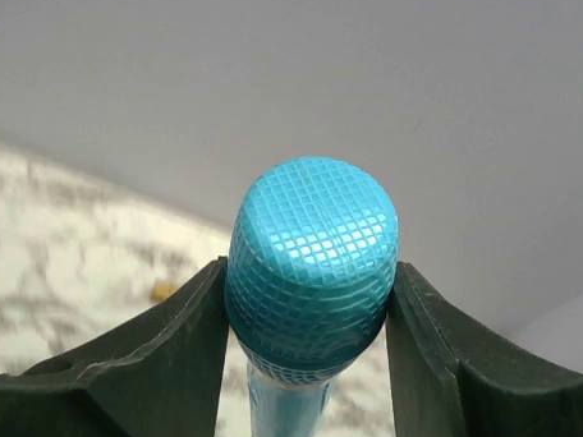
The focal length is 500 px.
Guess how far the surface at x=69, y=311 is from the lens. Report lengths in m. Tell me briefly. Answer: Roughly 0.62 m.
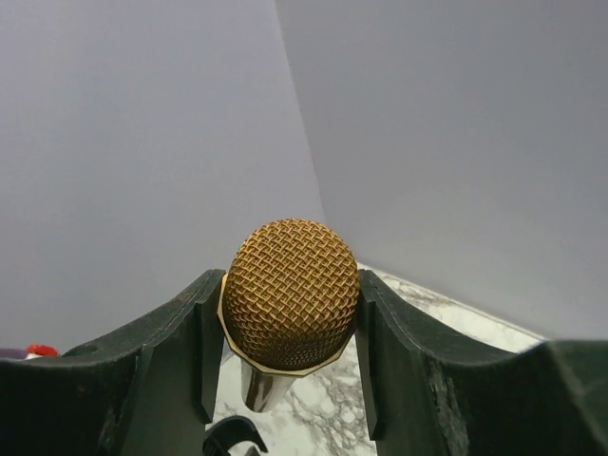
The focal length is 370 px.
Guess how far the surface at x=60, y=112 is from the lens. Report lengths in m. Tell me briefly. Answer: Roughly 0.53 m.
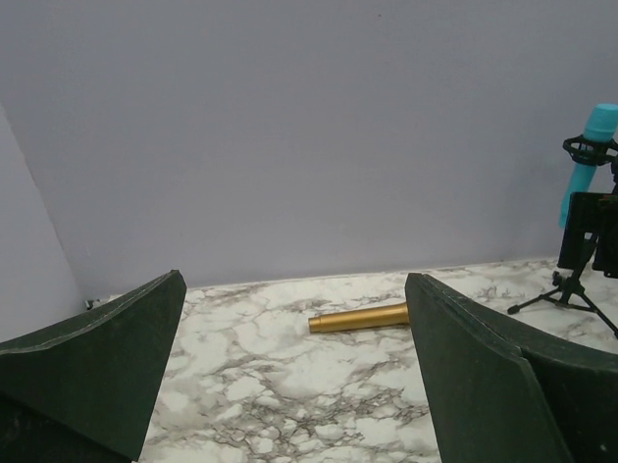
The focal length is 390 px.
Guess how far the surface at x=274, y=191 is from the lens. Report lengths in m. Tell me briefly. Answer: Roughly 0.72 m.
